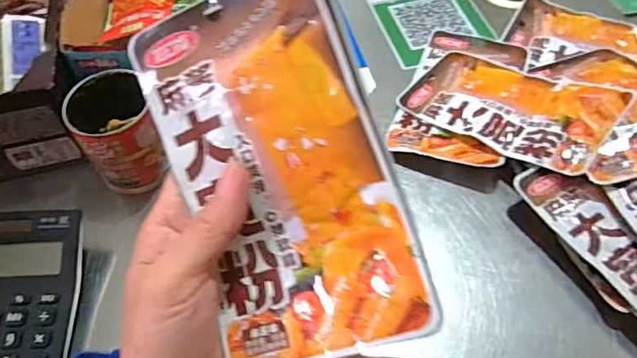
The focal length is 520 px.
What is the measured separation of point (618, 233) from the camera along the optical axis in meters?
0.345

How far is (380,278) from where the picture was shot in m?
0.202

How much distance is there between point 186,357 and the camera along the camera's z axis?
195mm

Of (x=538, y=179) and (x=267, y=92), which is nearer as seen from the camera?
(x=267, y=92)

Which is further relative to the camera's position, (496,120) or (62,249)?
(496,120)

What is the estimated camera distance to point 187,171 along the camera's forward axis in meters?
0.225

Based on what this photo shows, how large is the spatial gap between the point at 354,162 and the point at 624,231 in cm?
23.0

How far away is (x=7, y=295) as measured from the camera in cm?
32.7

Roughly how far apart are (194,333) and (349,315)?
60 millimetres

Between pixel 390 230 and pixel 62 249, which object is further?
pixel 62 249

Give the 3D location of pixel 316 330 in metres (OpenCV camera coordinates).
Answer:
(-0.001, 0.060, 0.207)

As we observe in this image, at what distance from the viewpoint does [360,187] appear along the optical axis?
20.5 cm

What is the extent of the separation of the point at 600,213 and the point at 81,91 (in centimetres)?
37.1

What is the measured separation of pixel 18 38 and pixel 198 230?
31.2cm

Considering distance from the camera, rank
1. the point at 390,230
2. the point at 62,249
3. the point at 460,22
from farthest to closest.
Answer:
the point at 460,22, the point at 62,249, the point at 390,230

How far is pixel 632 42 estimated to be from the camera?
1.578 feet

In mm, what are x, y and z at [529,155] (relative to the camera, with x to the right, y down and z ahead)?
(149, -17, 382)

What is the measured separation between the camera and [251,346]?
8.38 inches

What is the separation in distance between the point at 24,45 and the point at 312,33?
1.045ft

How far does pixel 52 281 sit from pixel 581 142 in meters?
0.370

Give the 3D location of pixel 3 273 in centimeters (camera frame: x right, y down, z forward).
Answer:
(-21.0, 6.3, 33.2)

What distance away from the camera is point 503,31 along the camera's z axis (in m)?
0.491

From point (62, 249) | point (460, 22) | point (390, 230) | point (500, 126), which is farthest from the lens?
point (460, 22)
